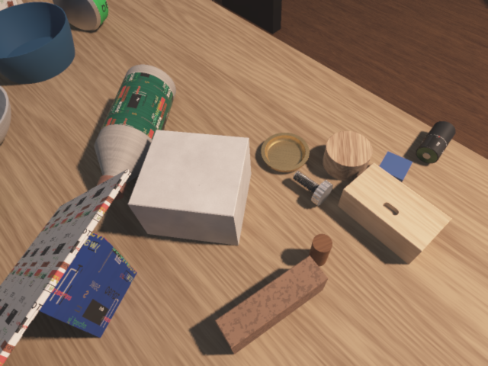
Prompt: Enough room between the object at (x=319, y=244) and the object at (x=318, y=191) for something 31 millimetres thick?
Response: yep

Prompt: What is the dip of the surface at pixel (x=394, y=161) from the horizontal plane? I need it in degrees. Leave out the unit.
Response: 0

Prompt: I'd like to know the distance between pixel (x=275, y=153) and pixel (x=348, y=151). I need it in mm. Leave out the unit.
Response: 89

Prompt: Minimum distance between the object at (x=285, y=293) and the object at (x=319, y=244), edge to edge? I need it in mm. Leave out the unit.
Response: 8

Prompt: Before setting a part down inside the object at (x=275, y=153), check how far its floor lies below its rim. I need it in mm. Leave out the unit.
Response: 8

